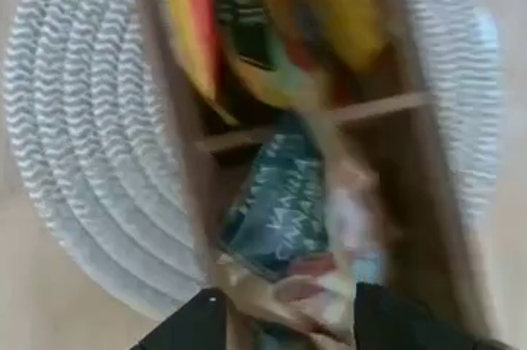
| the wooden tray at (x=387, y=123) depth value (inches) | 6 |
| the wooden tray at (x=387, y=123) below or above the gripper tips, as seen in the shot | above |
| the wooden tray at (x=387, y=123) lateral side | right |
